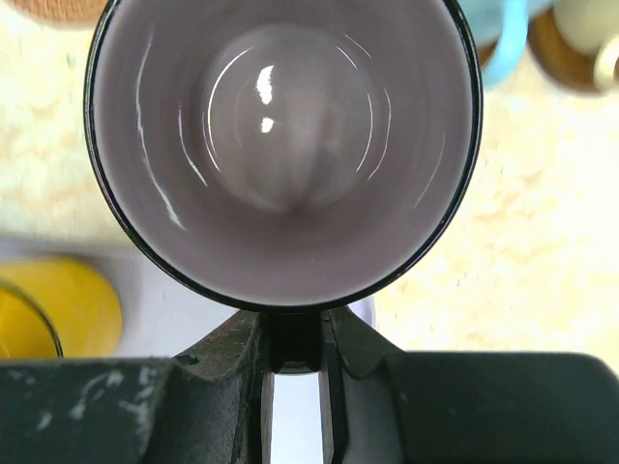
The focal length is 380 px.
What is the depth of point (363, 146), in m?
0.13
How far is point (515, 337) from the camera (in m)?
0.29
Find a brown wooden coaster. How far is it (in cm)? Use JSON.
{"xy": [566, 65], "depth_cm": 27.5}
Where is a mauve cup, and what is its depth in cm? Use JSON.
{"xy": [282, 147], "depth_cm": 14.2}
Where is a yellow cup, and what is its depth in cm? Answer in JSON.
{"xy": [59, 304], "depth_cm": 17.9}
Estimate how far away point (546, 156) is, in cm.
28.8
